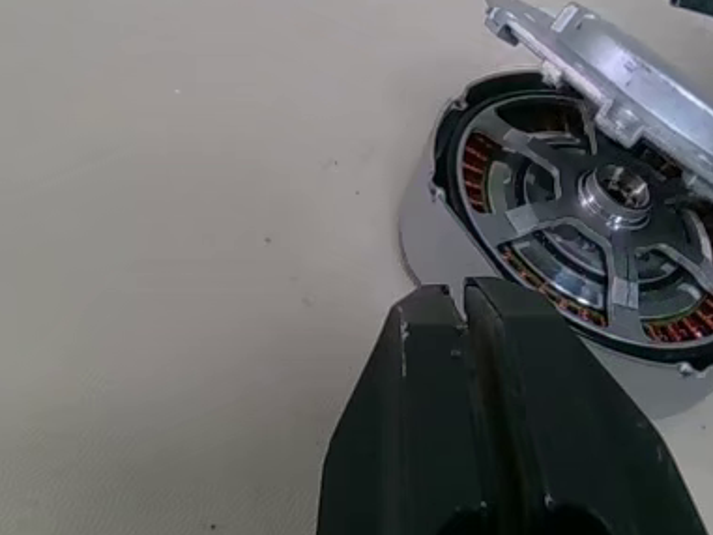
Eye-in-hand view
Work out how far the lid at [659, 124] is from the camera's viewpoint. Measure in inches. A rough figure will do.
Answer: 6 in
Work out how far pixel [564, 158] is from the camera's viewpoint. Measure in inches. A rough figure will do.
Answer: 6 in
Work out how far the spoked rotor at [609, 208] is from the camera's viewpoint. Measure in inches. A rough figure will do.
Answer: 6 in
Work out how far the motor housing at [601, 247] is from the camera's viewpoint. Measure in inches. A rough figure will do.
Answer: 6 in
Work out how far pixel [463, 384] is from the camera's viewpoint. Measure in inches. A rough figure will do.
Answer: 3 in
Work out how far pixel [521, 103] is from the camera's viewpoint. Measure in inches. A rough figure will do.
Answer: 7 in
